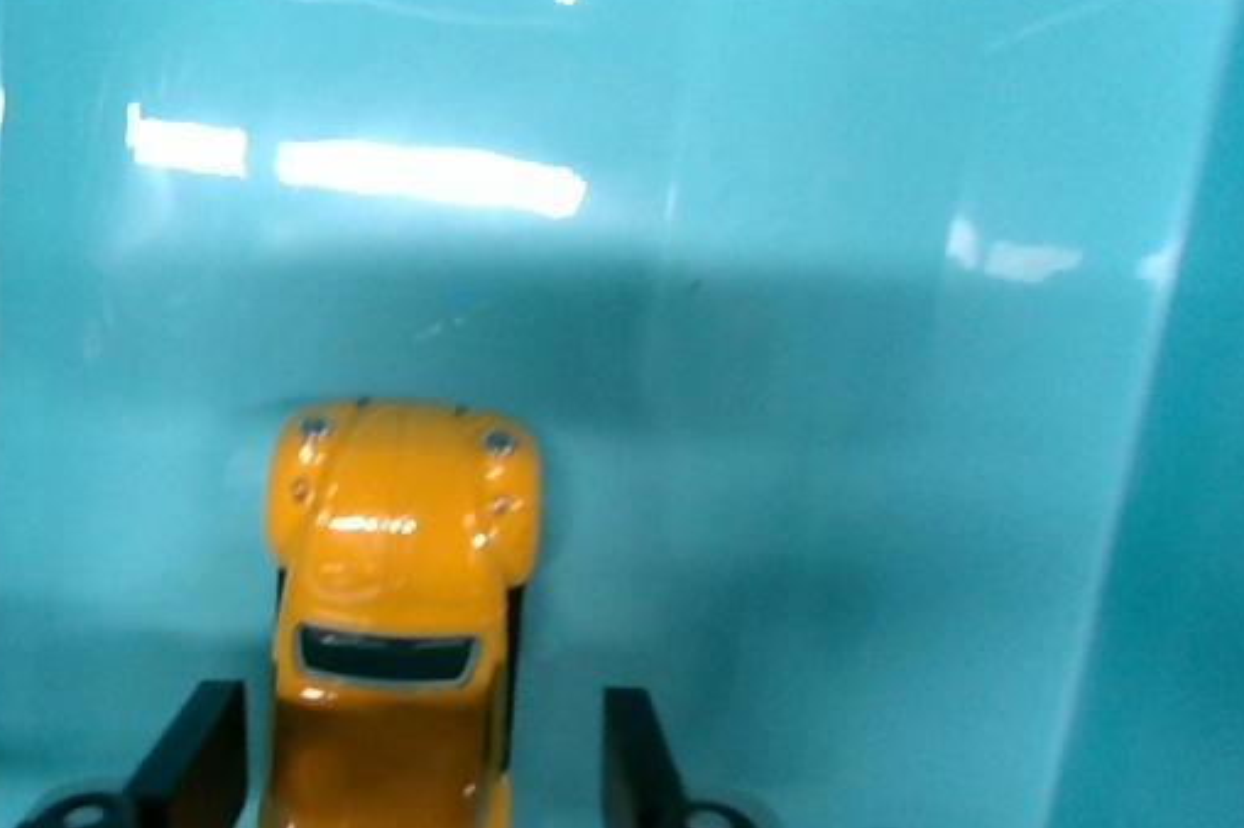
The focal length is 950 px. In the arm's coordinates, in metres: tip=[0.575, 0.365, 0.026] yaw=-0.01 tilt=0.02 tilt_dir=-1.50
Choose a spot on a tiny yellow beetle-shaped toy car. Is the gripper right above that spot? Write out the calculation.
Tiny yellow beetle-shaped toy car: pixel (390, 665)
Where the gripper would land: (423, 766)
Offset right in the image ~ -0.005 m
Offset up in the image ~ 0.021 m
Image right, in the arm's axes = (cos(yaw), sin(yaw)) = (cos(-0.01), sin(-0.01)) = (1.000, -0.010)
Image up, in the arm's axes = (-sin(yaw), cos(yaw)) = (0.010, 1.000)
Move = offset right * image right + offset up * image up = -0.005 * (1.000, -0.010) + 0.021 * (0.010, 1.000) = (-0.005, 0.021) m
Goal = tip + move = (0.575, 0.365) + (-0.005, 0.021) = (0.570, 0.386) m
Distance to move = sqrt((-0.005)**2 + 0.021**2) = 0.022 m
Lined up (within 0.02 m)? 0.022 >= 0.02, so no
